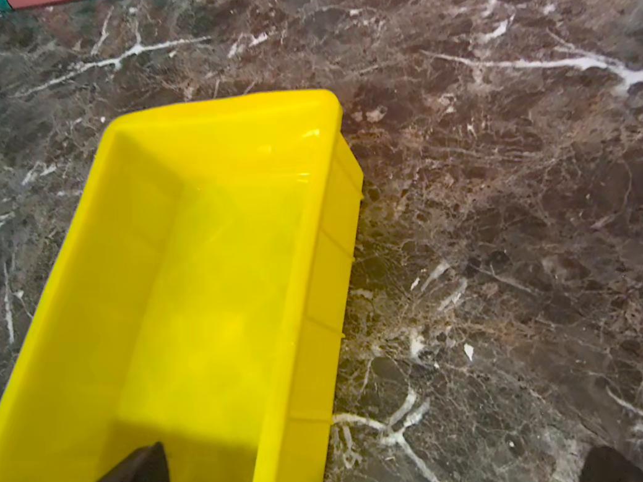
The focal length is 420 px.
fingertips to the bin located at <334, 232>, forward component along the tool axis only? Use a full sentence. The forward distance from the fingertips along the gripper's pointing direction to the bin located at <334, 232> is 14.7 cm.
Side offset from my fingertips to the bin located at <334, 232>? Use a full sentence. The side offset from the fingertips to the bin located at <334, 232> works out to 1.8 cm left.
